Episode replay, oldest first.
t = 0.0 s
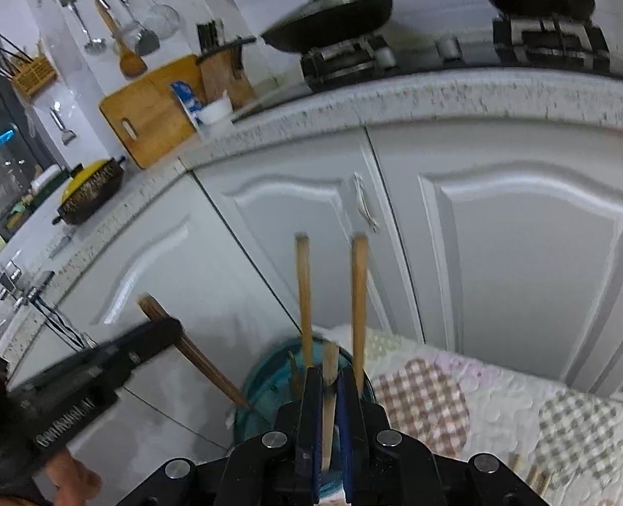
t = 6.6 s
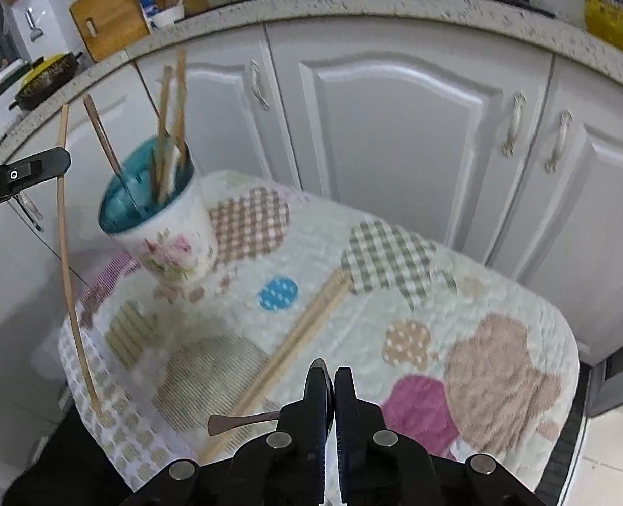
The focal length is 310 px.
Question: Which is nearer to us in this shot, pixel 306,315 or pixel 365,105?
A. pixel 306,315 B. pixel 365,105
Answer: A. pixel 306,315

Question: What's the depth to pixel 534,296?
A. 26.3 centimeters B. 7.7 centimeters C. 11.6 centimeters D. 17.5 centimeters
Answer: A. 26.3 centimeters

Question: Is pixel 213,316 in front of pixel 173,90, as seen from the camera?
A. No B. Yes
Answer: B. Yes

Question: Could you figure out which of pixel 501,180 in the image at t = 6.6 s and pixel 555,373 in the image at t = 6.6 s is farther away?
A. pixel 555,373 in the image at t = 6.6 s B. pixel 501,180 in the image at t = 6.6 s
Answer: B. pixel 501,180 in the image at t = 6.6 s

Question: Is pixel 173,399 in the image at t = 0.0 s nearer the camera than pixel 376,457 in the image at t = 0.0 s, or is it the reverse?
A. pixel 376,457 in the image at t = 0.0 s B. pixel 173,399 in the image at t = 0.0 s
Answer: A. pixel 376,457 in the image at t = 0.0 s

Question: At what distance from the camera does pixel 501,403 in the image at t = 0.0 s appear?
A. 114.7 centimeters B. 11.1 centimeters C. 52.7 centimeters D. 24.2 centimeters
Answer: D. 24.2 centimeters

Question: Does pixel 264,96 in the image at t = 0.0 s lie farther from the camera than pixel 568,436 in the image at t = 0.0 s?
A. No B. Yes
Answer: B. Yes

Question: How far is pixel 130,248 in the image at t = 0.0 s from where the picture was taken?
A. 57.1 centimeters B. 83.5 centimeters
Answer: A. 57.1 centimeters

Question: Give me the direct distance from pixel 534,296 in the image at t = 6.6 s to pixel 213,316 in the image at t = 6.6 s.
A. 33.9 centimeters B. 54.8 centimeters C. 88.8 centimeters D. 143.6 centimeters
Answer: A. 33.9 centimeters

